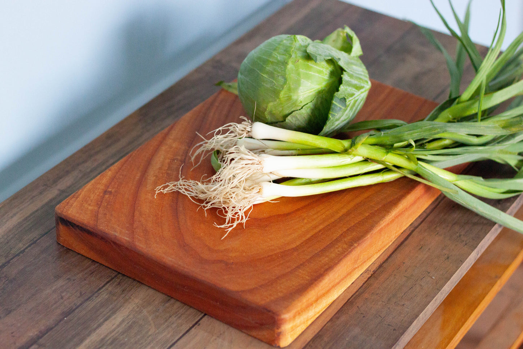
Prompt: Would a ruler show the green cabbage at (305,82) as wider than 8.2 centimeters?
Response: yes

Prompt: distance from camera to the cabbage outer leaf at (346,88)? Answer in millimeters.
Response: Looks like 922 millimeters.

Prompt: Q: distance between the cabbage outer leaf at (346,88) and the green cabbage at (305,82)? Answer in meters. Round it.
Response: Straight line: 0.05 meters.

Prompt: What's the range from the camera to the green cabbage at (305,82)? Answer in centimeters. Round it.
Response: The green cabbage at (305,82) sits about 91 centimeters away.

